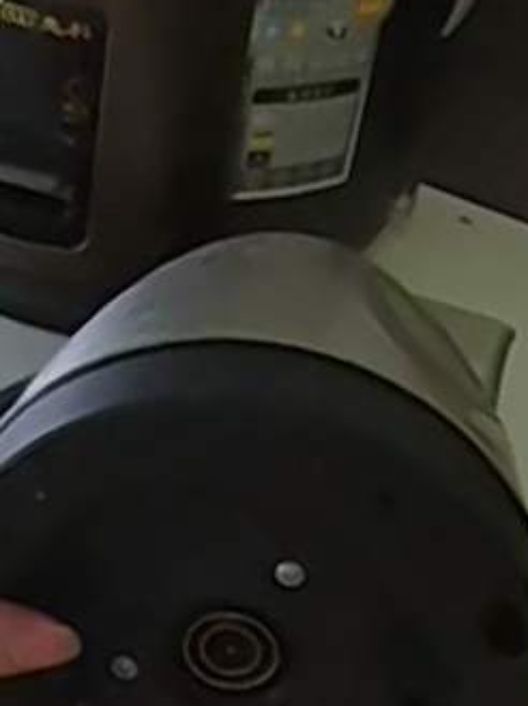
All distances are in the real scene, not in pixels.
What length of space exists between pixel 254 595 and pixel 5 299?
9.77 inches

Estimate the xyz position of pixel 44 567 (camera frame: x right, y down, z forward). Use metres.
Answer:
(-0.052, 0.051, 0.306)

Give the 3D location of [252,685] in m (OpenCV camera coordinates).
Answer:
(-0.003, 0.084, 0.327)

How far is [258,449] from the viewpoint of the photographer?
0.283 m

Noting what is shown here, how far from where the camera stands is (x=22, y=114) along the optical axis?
481mm

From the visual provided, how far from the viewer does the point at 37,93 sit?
0.474m

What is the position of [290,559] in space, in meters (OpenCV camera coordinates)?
(0.006, 0.048, 0.303)

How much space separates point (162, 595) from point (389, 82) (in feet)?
0.897

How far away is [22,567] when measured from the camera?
30.5 centimetres

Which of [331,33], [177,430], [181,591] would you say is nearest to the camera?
[177,430]

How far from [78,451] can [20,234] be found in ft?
0.758

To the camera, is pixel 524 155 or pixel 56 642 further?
pixel 524 155

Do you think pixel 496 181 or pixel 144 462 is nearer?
pixel 144 462

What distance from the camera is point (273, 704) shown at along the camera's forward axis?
328mm

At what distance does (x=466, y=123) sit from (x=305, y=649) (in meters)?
0.435

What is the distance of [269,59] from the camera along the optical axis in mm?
465

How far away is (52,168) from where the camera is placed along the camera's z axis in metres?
0.487

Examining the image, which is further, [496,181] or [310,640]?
[496,181]

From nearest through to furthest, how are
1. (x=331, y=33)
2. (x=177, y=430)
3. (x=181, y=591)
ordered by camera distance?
(x=177, y=430), (x=181, y=591), (x=331, y=33)

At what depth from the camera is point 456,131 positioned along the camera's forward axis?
69.6 cm

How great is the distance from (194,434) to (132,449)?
1.5cm

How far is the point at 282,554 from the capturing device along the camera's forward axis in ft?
0.993
